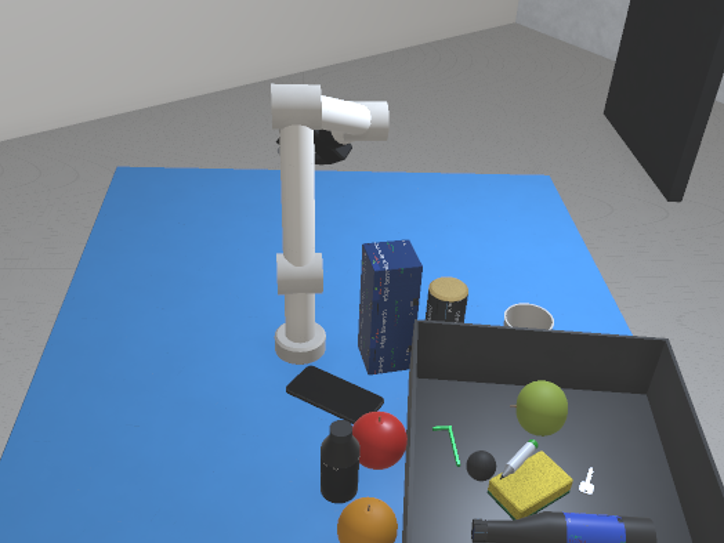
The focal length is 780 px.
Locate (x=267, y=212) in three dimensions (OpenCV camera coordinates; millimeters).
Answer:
(-198, -125, 1668)

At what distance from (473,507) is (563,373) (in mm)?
297

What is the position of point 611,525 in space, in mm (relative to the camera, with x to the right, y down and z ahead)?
(317, 324, 956)

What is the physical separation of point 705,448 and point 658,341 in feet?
0.734

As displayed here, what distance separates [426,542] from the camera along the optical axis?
100.1 cm

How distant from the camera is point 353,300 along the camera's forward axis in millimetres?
1427

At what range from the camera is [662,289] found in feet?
8.370

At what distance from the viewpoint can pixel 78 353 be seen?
1286 mm

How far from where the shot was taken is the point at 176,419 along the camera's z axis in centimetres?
117.3

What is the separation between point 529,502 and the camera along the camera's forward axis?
3.354ft

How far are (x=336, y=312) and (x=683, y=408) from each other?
2.001 ft

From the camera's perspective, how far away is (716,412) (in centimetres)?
207.7

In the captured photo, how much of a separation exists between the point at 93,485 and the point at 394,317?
1.586ft

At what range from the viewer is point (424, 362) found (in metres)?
1.237

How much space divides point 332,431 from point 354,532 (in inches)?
5.08

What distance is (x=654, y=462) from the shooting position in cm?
112.3

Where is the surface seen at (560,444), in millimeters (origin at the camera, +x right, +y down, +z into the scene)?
(300, 261, 1148)
